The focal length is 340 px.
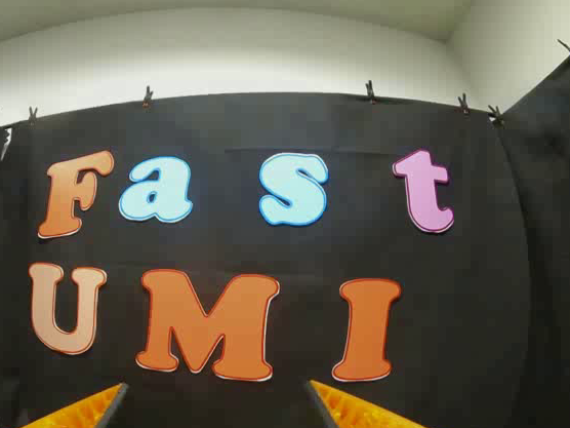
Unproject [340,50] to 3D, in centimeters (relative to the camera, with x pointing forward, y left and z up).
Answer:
(160.5, -34.3, 100.4)

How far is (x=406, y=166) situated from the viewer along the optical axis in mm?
965

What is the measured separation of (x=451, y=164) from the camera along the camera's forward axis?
3.178ft

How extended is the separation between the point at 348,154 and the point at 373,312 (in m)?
0.516

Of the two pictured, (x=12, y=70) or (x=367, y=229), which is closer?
(x=367, y=229)

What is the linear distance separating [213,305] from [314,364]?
314 millimetres

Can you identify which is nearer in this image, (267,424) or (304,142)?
(267,424)

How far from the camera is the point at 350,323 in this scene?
2.618ft

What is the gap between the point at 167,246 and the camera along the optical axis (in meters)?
0.895

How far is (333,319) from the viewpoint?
2.636 ft

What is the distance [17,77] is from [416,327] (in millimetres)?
2557

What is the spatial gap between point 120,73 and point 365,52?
1297mm

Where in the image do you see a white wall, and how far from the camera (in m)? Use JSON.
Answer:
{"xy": [208, 51], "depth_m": 1.532}

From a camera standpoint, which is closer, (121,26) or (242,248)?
(242,248)

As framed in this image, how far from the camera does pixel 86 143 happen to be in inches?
42.30

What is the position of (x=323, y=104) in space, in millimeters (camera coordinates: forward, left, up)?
(1073, -141, 420)

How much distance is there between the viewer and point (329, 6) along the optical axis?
1.744m

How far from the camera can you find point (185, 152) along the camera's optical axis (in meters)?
1.015
